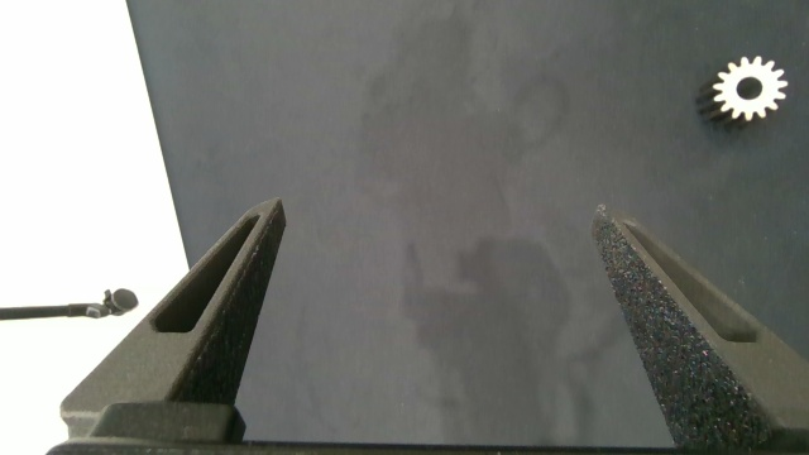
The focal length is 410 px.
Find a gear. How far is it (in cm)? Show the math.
Position in the image: (748, 87)
Edges: (749, 61), (749, 120)
Size in pixels = 120 - 61 = 59 px
Real size ~ 3.9 cm
Depth = focal length * real size / size in pixels = 410 * 3.9 / 59 = 27.1 cm
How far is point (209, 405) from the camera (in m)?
0.06
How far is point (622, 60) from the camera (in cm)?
30.8
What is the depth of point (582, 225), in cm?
31.4
